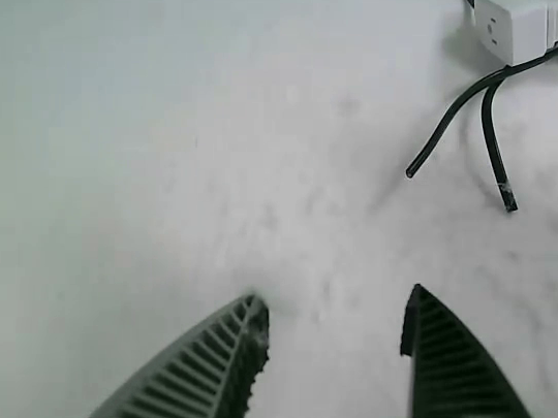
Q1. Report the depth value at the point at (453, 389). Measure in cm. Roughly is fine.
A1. Looks like 9cm.

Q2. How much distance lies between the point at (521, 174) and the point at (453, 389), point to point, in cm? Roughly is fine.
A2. About 15cm apart.

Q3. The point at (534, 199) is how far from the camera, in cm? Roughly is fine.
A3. I'd say 20cm.

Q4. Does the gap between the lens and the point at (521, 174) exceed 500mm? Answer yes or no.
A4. no

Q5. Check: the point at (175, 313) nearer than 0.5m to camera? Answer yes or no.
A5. yes

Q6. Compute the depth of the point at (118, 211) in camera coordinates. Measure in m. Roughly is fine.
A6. Somewhere near 0.22m.

